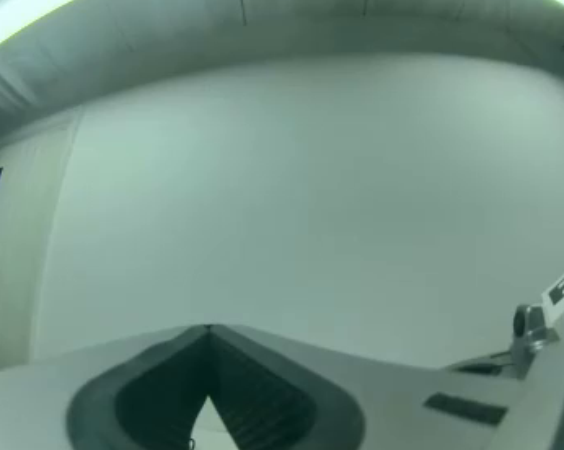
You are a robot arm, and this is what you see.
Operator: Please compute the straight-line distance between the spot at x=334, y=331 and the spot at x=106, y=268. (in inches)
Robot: 27.4in
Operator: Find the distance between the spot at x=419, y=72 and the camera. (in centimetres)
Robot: 97.2cm
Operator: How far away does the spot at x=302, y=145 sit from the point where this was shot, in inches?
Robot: 31.8in
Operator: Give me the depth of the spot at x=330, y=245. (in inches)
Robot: 28.1in
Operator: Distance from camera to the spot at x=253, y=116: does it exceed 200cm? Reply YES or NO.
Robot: NO
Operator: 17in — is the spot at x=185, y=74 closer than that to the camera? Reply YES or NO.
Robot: NO
